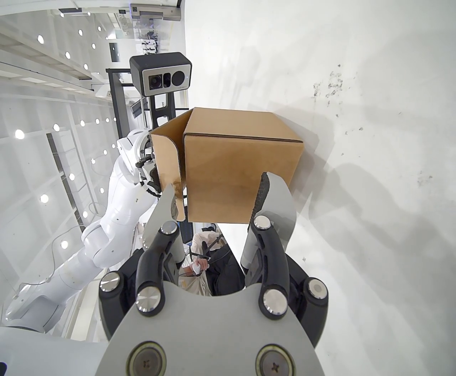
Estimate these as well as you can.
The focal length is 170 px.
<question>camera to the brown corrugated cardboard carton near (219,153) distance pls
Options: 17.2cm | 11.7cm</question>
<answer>11.7cm</answer>
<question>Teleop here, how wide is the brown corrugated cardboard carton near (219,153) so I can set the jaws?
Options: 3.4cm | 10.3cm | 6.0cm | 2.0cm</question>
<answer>10.3cm</answer>
